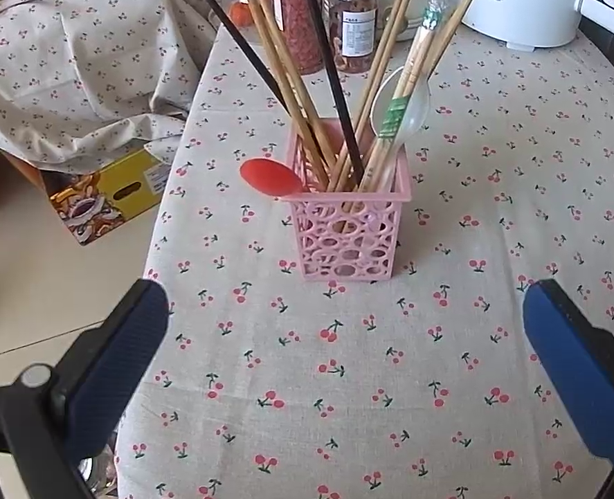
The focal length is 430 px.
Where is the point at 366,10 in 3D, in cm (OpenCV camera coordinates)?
(6.2, -25.7, 40.7)

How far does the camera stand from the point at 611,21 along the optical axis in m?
0.38

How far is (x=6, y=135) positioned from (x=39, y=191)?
0.997 ft

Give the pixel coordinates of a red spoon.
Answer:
[268,174]

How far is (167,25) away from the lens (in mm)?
548

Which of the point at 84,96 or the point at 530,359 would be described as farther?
the point at 84,96

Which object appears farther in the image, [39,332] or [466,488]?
[39,332]

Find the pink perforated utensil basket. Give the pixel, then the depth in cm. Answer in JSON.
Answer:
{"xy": [349, 223], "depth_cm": 27.1}

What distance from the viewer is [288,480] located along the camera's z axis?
0.788 ft

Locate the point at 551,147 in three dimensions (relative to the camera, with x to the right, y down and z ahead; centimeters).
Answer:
(25.6, -9.8, 38.5)

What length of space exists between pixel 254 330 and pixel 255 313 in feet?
0.04

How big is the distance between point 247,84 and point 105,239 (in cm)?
45.5

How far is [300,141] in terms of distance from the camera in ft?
0.91

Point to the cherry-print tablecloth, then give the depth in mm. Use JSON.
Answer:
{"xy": [363, 421], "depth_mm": 261}

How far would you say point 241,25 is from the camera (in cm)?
53.5

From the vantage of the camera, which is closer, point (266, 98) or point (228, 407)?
point (228, 407)

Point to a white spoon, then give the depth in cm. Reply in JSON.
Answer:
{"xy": [409, 109], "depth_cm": 23.7}

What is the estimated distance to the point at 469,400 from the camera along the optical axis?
0.26 m

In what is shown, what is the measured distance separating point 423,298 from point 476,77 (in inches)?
12.26

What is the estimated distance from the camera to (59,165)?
0.64m

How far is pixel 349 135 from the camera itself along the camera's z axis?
25.1cm
